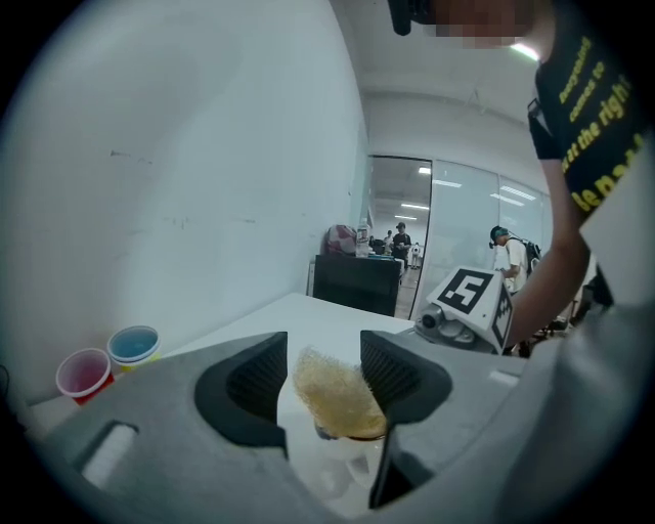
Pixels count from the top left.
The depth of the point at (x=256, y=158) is 0.312 m.
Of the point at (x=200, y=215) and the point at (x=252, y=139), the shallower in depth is the point at (x=200, y=215).
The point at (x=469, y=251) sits 1.676 m from the camera.
